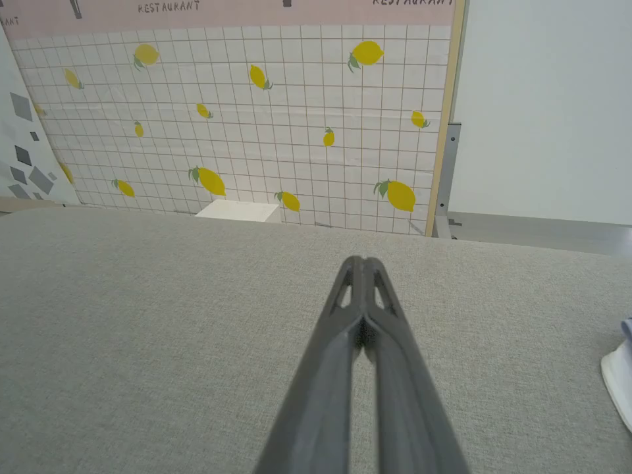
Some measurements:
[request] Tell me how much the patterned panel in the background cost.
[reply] I can't tell its price from a photo.
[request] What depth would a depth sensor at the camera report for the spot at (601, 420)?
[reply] Relative to the camera, the spot at (601, 420) sits at a depth of 7.7 inches.
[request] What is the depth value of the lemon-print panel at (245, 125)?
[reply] The camera sees the lemon-print panel at (245, 125) at a depth of 36.5 inches.
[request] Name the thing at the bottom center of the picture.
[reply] It's a gripper with two grey fingers.
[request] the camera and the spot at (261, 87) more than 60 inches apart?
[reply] No
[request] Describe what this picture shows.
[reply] A gripper with two grey fingers reaches over a plain grey surface, with a lemon-patterned grid panel and a plain pale panel behind it and part of a white object at the right edge.
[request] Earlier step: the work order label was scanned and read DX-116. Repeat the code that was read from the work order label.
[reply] DX-116
